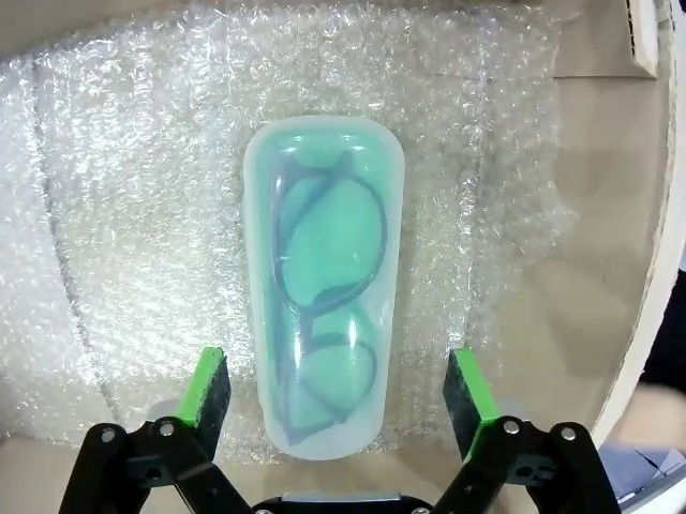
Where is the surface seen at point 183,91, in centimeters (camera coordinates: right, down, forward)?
(-6.7, -7.8, 15.1)

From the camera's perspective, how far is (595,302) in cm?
12.9

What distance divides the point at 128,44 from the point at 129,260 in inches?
4.24

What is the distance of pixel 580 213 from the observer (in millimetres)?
134

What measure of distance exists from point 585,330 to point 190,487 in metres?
0.150

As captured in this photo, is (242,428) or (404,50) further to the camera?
(242,428)

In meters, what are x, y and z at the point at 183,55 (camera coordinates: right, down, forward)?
(-0.067, -0.094, 0.144)

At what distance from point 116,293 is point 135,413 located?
0.272 ft

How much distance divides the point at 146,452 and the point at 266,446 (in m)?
0.143

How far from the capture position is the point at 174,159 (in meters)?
0.163

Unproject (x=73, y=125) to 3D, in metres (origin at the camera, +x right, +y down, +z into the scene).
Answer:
(-0.130, -0.071, 0.153)

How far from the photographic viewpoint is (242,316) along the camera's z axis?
7.61 inches

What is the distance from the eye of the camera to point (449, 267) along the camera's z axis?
0.187 m

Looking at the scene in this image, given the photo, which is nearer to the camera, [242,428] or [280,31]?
[280,31]

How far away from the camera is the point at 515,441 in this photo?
0.093 metres

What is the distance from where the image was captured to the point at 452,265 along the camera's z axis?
0.187 meters

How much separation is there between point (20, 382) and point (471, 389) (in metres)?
0.282

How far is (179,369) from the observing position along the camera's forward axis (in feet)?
0.668

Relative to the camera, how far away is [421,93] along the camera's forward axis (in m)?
0.156

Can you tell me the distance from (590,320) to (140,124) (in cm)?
21.1
